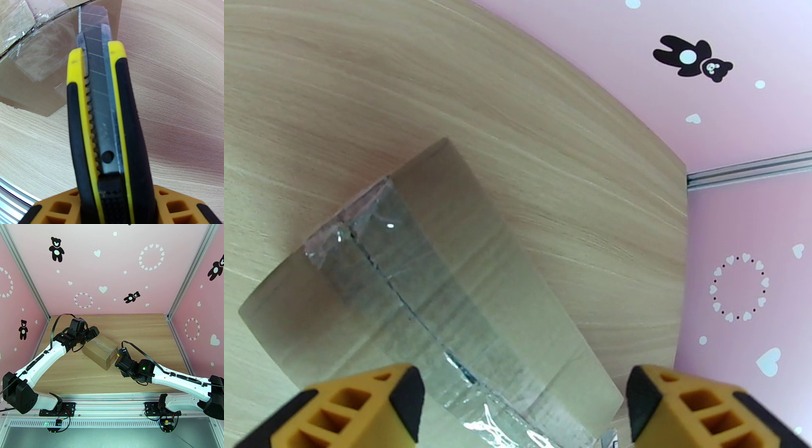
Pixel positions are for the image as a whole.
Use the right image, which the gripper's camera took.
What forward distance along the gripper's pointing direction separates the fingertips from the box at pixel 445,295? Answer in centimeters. 5.1
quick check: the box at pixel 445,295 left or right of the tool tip left
